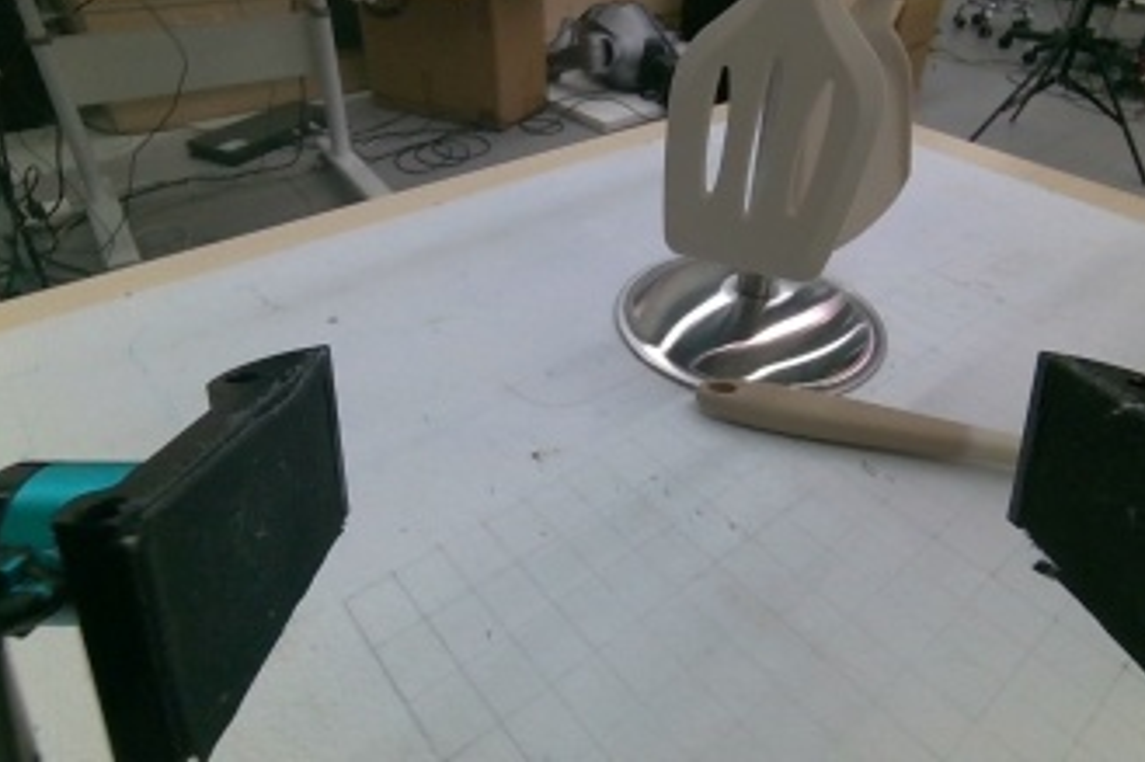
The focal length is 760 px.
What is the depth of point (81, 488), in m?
0.06
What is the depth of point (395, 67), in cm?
242.1
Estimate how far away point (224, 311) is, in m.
0.41
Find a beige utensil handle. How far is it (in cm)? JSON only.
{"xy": [767, 405], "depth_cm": 34.3}
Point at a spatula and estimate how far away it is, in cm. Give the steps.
Location: (753, 217)
Opposite edges: (676, 69), (877, 125)
Size in the image = sqrt((877 - 676)**2 + (125 - 69)**2) = 209 px
Real size ~ 8.0 cm
Depth = focal length * real size / size in the image = 760 * 8.0 / 209 = 29.1 cm
